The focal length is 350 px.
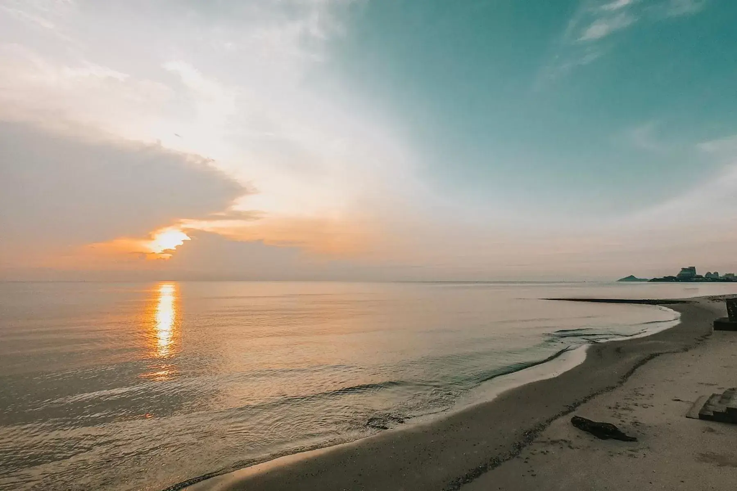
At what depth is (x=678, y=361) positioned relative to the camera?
22594 mm

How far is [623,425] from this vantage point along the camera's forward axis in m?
12.3

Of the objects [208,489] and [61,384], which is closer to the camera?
[208,489]

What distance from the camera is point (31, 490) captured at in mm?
10320

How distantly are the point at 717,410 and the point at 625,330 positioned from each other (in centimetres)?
3719

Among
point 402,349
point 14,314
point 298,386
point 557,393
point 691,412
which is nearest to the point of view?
point 691,412

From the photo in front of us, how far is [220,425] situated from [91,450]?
439 cm

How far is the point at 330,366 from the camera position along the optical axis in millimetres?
26391

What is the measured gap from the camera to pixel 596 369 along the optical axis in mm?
22062

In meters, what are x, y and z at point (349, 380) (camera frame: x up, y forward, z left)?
(-8.48, 22.20, 1.19)

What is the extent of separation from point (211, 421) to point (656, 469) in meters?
16.0

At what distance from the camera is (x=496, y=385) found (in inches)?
802

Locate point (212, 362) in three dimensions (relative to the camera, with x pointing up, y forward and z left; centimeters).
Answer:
(-947, 2859, 1261)

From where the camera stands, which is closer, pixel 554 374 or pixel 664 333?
pixel 554 374

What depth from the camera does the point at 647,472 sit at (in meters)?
9.09

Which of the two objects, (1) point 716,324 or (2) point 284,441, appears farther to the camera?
(1) point 716,324

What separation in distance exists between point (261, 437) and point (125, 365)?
20680 millimetres

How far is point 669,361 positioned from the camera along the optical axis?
2283 centimetres

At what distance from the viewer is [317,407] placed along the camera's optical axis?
17203 mm

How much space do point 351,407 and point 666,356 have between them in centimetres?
2277

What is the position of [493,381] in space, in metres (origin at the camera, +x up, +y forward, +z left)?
(-8.22, 21.44, -7.57)

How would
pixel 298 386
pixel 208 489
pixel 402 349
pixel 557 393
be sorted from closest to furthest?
1. pixel 208 489
2. pixel 557 393
3. pixel 298 386
4. pixel 402 349

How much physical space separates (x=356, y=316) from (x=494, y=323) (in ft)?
91.9
